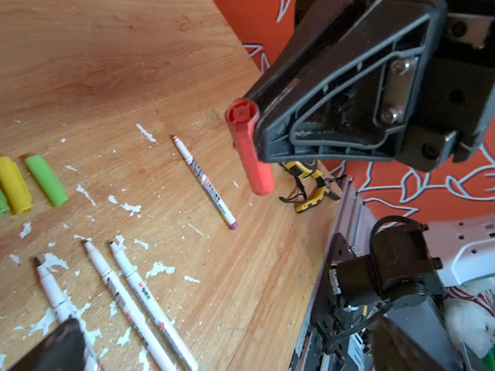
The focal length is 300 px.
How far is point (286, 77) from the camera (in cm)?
12.2
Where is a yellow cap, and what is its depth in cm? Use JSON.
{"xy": [12, 183], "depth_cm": 21.8}
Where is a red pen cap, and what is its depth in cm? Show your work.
Pixel: (253, 157)
Opposite edges: (238, 98), (260, 195)
Apparent size = sqrt((260 - 238)**2 + (195 - 98)**2) = 99 px
Actual size ~ 3.9 cm
Depth = focal length * actual size / apparent size = 300 * 3.9 / 99 = 11.8 cm
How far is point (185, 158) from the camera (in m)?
0.360
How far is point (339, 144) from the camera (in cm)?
12.7
